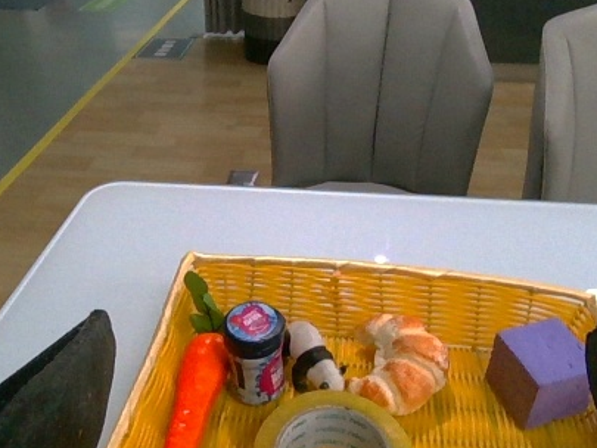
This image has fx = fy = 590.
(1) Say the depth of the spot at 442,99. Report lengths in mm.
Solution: about 1071mm
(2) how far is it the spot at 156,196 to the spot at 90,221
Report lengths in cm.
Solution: about 9.7cm
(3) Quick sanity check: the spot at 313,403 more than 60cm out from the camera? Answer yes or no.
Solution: no
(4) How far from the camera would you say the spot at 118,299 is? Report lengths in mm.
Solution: about 633mm
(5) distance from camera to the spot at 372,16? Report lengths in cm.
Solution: about 106.9cm
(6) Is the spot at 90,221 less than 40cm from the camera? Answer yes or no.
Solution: no
